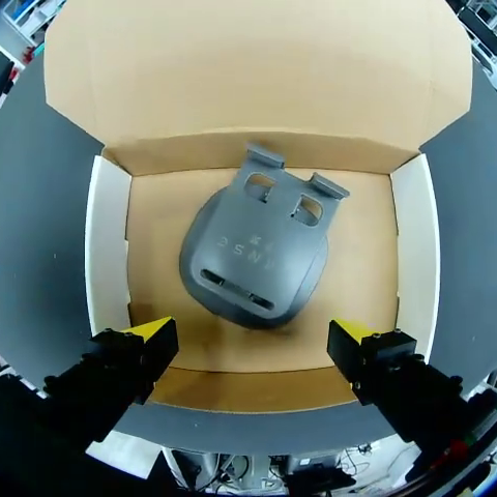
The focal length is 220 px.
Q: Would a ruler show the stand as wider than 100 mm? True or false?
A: false
